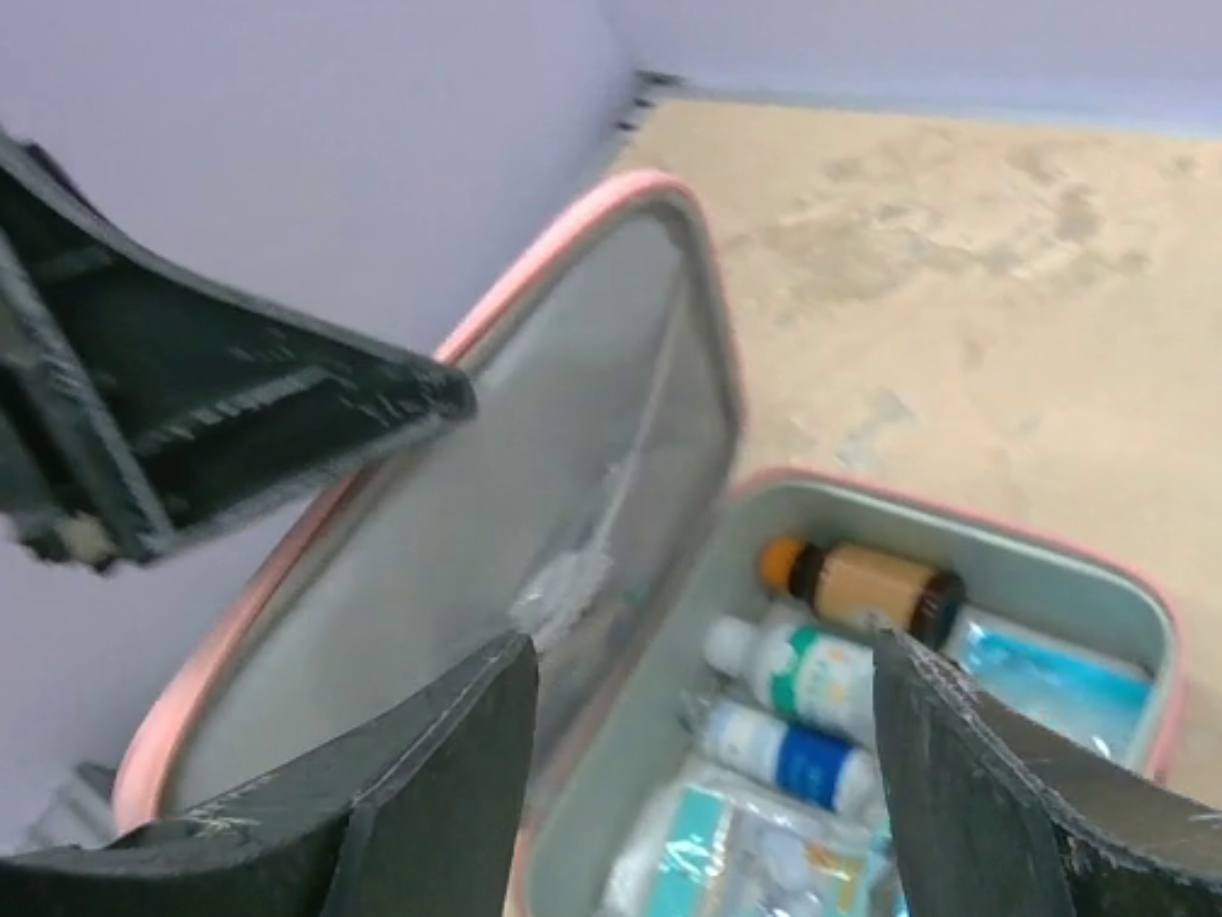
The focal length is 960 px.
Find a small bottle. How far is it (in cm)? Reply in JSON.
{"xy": [864, 588], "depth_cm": 46.4}
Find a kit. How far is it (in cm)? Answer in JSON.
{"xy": [706, 876], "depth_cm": 43.0}
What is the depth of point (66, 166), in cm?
55.9
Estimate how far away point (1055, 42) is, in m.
0.626
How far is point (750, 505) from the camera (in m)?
0.471
